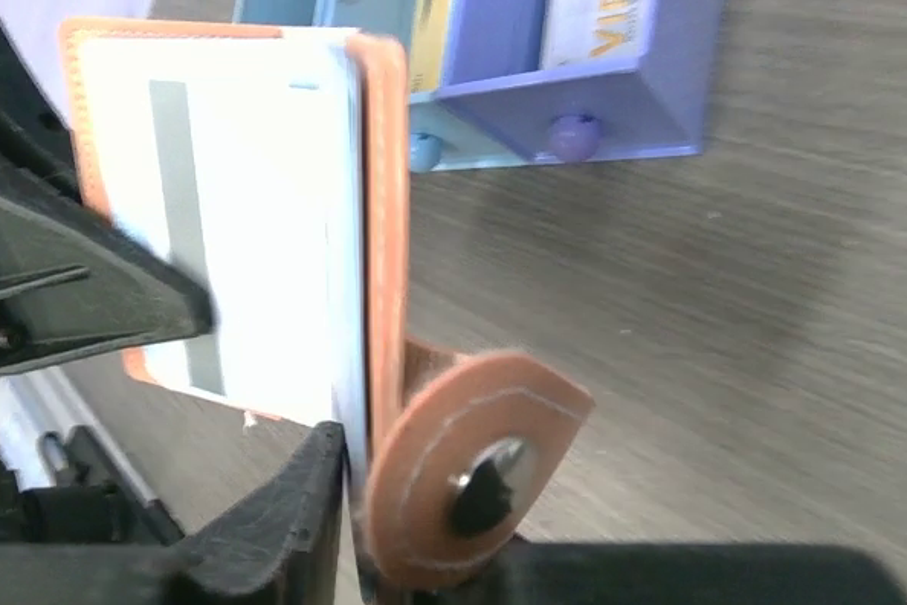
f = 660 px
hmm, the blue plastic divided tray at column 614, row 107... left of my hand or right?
Going by the photo, right.

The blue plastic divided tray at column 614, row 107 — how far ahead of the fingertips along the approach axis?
About 128 mm, forward only.

